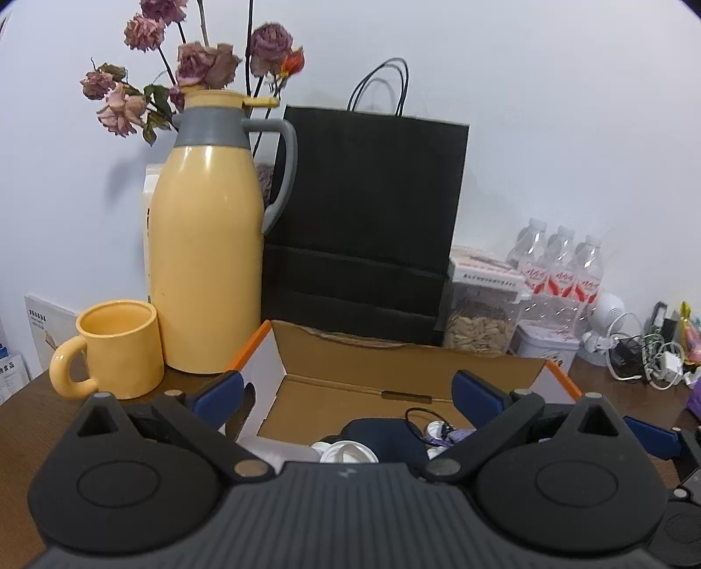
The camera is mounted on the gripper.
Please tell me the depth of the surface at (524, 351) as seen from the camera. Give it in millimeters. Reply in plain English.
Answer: The depth of the surface at (524, 351) is 431 mm.
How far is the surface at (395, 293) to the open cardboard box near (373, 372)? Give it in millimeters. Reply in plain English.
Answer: The estimated distance from the open cardboard box near (373, 372) to the surface at (395, 293) is 130 mm.
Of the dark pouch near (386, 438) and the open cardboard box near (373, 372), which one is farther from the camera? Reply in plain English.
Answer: Depth comparison of the open cardboard box near (373, 372) and the dark pouch near (386, 438): the farther is the open cardboard box.
